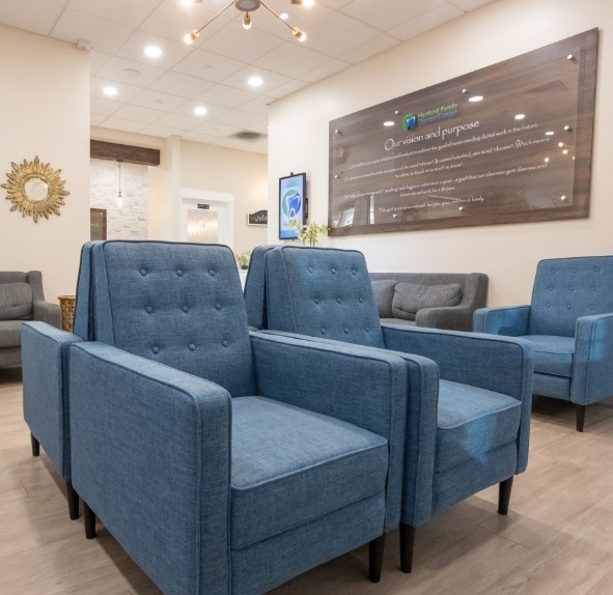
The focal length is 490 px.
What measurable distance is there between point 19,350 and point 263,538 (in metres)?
3.23

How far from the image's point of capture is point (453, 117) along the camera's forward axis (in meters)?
4.18

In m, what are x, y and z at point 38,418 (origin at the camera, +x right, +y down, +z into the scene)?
(-1.06, 0.48, 1.91)

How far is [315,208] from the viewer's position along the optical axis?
5.63m

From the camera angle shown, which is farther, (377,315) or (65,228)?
(65,228)

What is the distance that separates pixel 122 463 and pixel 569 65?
3.77m

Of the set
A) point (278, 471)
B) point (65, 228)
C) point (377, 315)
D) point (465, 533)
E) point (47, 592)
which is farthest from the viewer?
point (65, 228)

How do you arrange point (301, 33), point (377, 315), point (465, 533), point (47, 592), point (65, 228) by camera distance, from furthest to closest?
point (65, 228) → point (301, 33) → point (377, 315) → point (465, 533) → point (47, 592)

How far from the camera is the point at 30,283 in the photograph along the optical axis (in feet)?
14.1

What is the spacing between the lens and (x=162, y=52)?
4883 millimetres

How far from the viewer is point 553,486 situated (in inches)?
78.2

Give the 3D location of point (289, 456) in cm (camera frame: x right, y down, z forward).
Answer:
(-4, 37, 113)

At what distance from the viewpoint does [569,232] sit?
345 centimetres

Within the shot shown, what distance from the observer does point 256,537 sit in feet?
3.37

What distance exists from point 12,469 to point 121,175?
6.91m

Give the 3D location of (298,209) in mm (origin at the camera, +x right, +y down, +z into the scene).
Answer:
(-98, -1036, 5786)

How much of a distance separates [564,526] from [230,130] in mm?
6946

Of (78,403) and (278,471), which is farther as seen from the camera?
(78,403)

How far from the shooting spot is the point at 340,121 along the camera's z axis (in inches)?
207

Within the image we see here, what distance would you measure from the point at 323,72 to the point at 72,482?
4883 mm

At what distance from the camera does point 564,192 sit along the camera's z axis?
11.3 feet

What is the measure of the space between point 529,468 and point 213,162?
726cm
